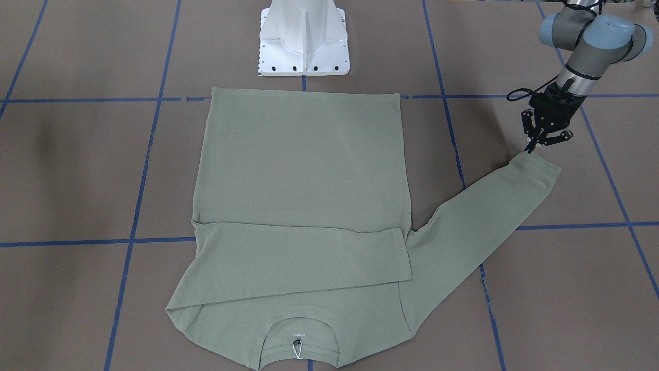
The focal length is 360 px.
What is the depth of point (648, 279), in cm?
82.1
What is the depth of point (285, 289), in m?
0.777
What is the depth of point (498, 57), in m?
1.095
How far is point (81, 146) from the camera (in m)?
0.902
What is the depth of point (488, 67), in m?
1.074
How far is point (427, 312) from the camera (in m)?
0.768
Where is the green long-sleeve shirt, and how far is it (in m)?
(309, 255), 0.808 m
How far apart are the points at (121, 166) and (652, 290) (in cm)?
129.0
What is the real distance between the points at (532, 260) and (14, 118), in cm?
134.6
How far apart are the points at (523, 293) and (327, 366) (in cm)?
46.4
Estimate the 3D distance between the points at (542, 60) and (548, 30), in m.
0.265
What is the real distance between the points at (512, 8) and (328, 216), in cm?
97.2
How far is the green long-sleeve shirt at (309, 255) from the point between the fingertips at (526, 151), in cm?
63.0
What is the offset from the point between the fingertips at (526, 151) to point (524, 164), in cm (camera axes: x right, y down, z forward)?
-0.3, 3.4, 0.4
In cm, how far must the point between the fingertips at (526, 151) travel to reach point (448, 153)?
20.4
